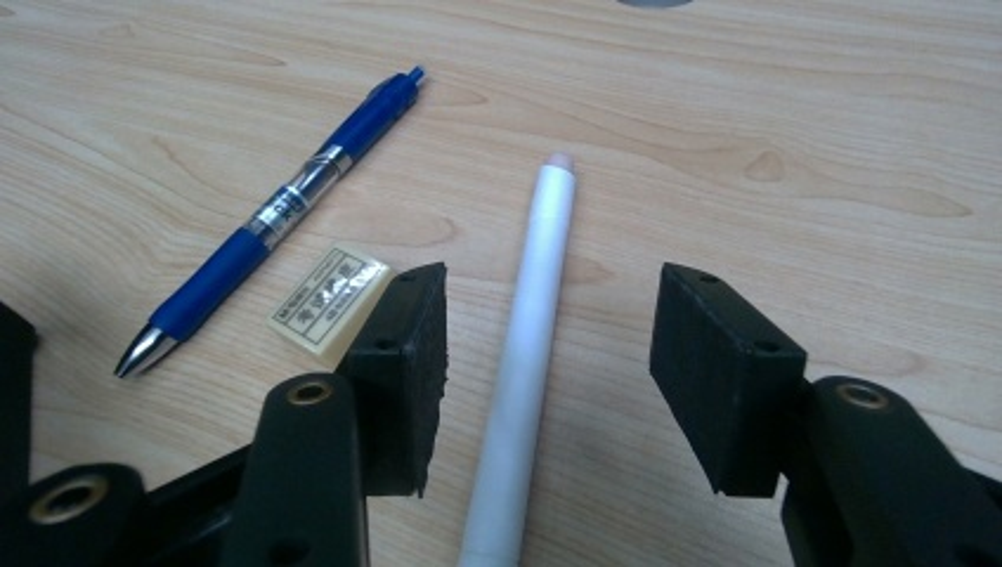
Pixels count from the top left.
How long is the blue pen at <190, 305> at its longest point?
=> I'd say 147 millimetres.
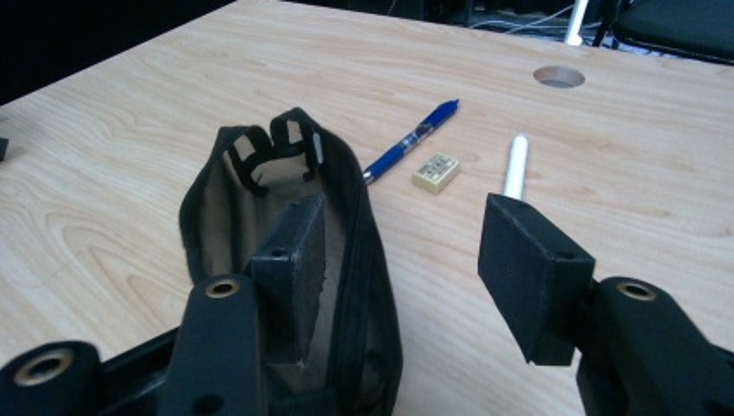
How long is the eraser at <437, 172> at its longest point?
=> I'd say 35 millimetres.
